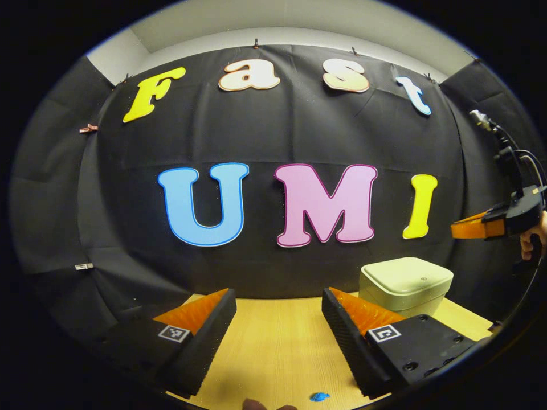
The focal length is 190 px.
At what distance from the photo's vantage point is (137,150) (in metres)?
0.52

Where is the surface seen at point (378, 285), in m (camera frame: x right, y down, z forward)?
(0.227, 0.196, 0.310)

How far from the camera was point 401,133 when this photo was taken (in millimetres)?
552

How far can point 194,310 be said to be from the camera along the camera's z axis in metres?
0.10

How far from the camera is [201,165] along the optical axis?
0.54 m

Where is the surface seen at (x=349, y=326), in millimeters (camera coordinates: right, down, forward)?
(43, 78, 76)

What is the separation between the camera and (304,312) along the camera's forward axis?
57.6 centimetres

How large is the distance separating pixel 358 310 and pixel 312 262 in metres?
0.55

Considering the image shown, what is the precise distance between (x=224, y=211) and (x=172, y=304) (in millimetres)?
582

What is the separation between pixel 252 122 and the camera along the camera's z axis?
0.55 m

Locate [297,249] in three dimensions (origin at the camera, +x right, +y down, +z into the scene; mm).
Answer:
(82, 172, 596)

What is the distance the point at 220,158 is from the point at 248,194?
6.29 inches

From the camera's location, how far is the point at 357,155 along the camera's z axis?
22.23 inches

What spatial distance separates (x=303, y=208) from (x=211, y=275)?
44.7 cm

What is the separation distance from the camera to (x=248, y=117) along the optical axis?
1.801 feet

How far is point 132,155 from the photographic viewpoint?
517mm

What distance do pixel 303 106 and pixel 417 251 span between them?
2.699 feet

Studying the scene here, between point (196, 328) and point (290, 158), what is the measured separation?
1.821 feet
